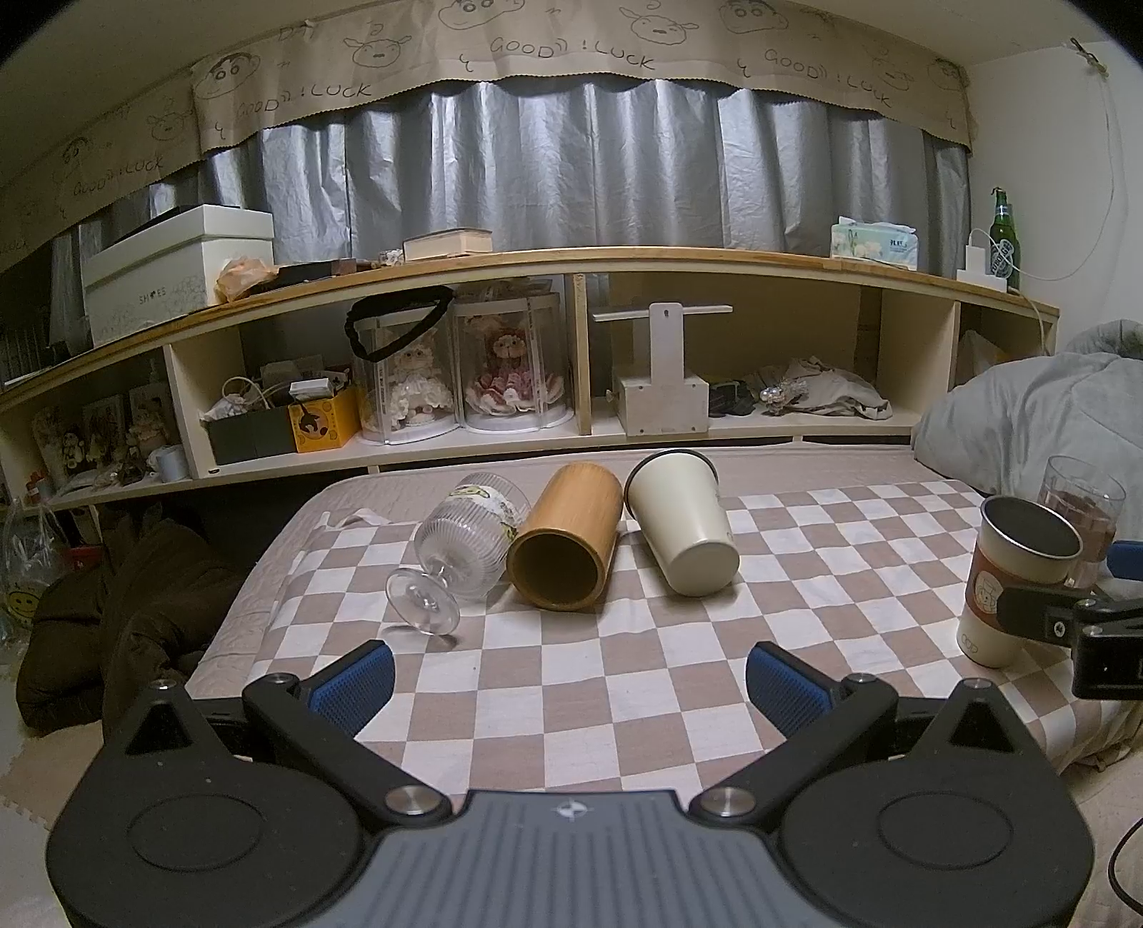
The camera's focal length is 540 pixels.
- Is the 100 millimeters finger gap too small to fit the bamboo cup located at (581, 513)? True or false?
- False
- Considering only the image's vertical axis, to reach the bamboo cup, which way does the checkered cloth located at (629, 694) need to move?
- Up
